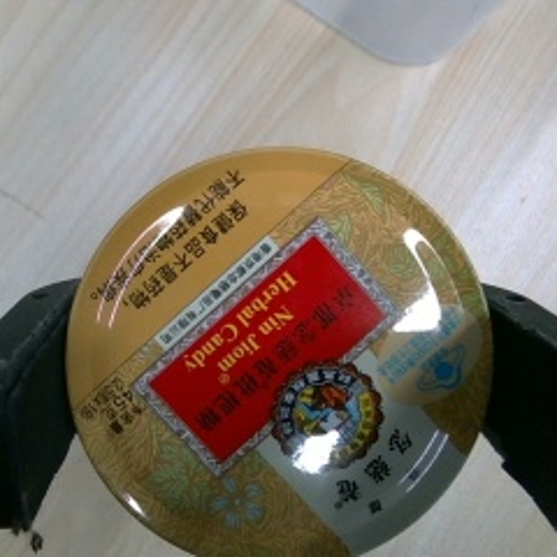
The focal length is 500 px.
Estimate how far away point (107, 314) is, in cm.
7.7
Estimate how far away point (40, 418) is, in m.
0.073
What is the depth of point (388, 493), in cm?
7.6
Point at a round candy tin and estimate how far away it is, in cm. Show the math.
Pixel: (281, 333)
Edge pixels: (68, 351), (490, 351)
Size in pixels = 490 − 68 = 422 px
Real size ≈ 6.6 cm
Distance = focal length × real size ÷ size in pixels = 500 × 6.6 ÷ 422 = 7.8 cm
